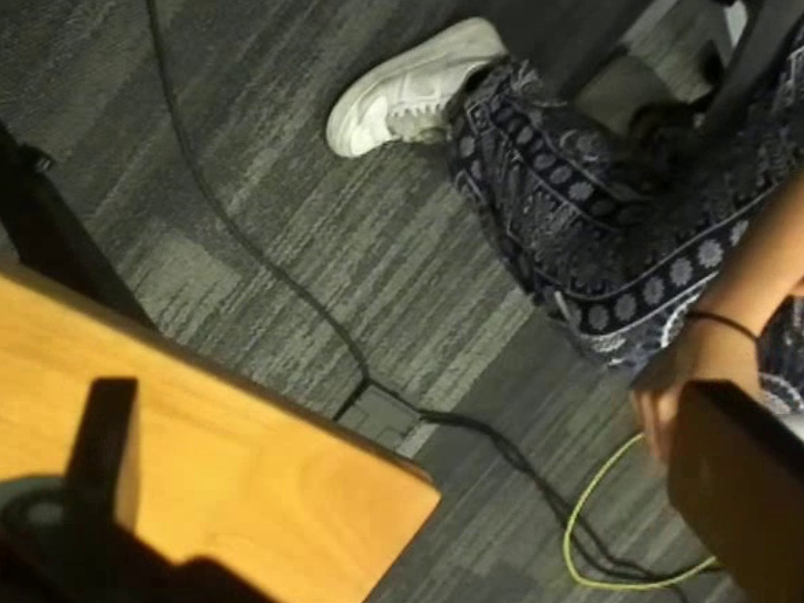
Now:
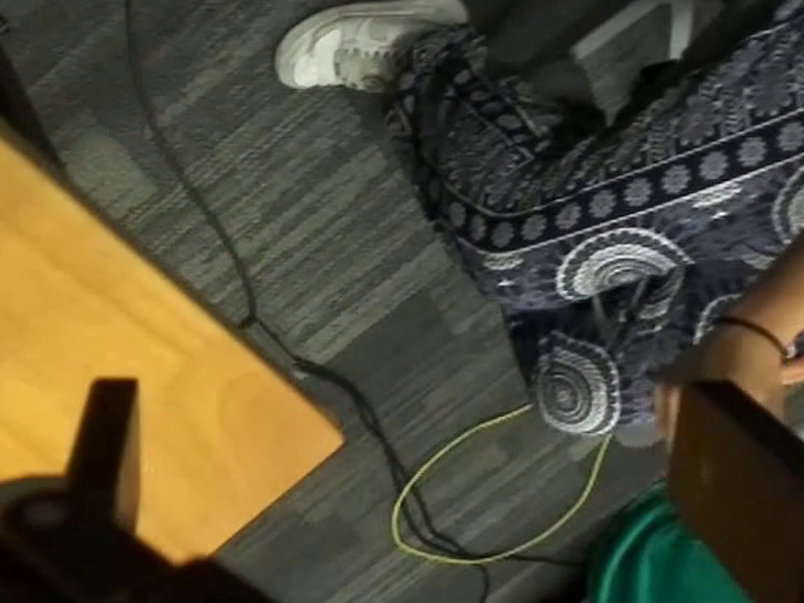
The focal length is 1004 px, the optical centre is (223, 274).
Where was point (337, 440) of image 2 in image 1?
[435, 496]
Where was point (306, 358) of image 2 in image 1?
[431, 409]
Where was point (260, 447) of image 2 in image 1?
[355, 520]
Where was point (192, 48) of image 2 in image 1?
[243, 134]
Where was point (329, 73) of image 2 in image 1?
[384, 135]
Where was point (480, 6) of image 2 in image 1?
[514, 31]
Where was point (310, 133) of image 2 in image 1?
[379, 187]
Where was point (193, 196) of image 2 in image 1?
[279, 274]
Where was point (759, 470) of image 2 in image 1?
on the gripper
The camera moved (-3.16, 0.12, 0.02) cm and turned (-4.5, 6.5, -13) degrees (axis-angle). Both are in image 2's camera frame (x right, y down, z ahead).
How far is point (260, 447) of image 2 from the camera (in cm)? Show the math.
Same point in image 1: (355, 520)
Lens distortion: small
With the camera's turn undone = (355, 520) rotated by (4.5, -6.5, 13) degrees = (192, 447)
Shift in x = 192 − 260 = -68 px
Pixels from centre = 192 − 223 = -31 px
Depth = (focal length × move right − pixels from centre × move ahead) / shift = (1004 × (-3.16) − (-31) × 0.02) / (-68) = (-3172.64 − (-0.62)) / (-68) = -3172.02 / (-68) = 46.6 cm
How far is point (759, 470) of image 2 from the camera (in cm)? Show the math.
Same point in image 1: it moves with the camera, so can't triangulate
Depth by eye ≈ 13.6 cm
